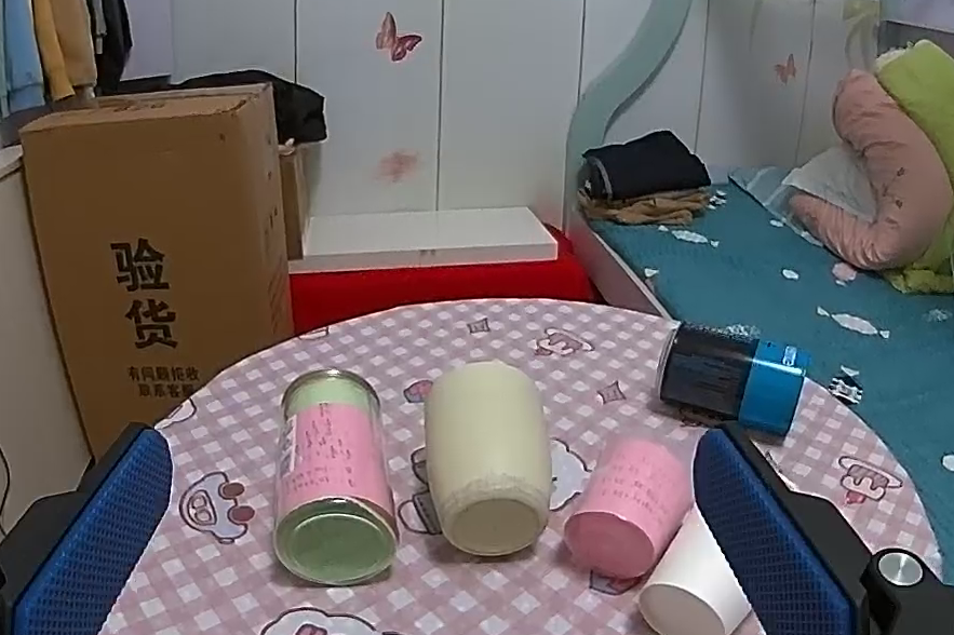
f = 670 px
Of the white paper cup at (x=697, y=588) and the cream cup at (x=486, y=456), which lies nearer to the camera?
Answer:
The white paper cup is closer to the camera.
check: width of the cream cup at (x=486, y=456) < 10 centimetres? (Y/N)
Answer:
Y
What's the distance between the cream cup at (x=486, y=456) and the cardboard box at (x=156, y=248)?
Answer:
The distance is about 93.7 centimetres.
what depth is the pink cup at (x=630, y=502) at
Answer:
Maybe 32.4 centimetres.
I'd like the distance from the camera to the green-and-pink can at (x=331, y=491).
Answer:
32.2 centimetres from the camera.
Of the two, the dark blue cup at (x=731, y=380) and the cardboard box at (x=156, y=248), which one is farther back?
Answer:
The cardboard box, it's more distant.
